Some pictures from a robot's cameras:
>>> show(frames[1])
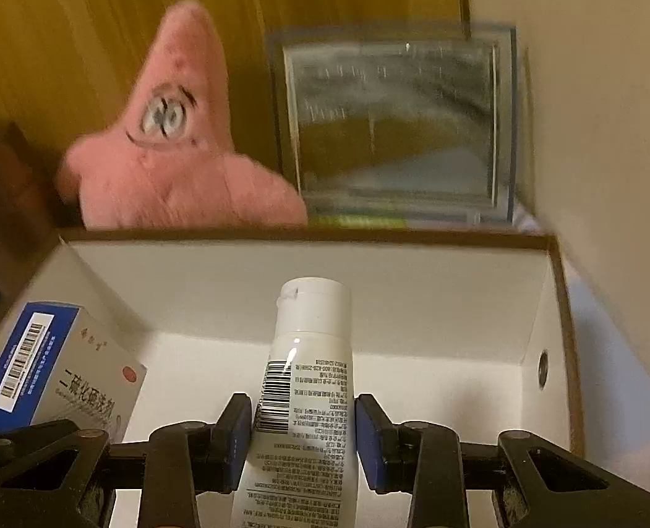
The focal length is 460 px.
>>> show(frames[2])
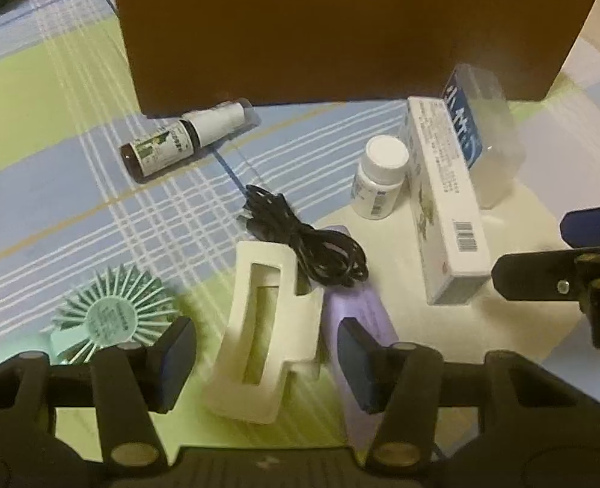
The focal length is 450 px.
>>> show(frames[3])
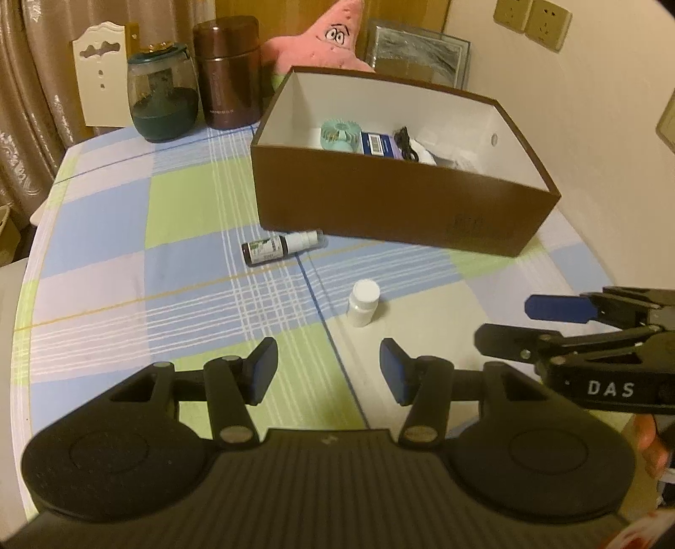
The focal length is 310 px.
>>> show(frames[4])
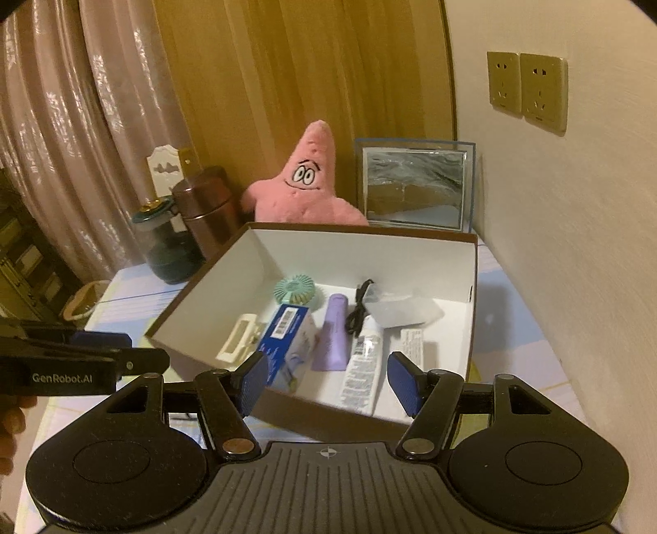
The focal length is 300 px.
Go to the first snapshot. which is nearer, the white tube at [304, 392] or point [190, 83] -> The white tube at [304, 392].
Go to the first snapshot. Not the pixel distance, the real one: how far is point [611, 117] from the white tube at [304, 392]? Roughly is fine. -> 28 cm.
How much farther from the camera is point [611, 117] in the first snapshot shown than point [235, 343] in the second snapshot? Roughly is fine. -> 7 cm.
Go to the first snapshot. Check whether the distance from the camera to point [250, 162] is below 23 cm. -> No.
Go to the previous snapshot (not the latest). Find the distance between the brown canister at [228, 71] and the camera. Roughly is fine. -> 41 cm.
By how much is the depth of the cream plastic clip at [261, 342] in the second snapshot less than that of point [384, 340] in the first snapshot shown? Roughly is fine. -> 10 cm.
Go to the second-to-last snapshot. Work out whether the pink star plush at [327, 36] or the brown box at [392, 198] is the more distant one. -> The pink star plush.
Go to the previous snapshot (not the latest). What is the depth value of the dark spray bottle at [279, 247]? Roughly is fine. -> 33 cm.
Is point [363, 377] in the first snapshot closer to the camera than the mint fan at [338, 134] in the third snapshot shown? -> Yes.
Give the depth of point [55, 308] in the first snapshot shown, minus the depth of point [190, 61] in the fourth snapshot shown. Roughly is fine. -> -22 cm.
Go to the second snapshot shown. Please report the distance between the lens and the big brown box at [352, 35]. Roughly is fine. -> 26 cm.
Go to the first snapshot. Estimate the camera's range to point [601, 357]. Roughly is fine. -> 29 cm.
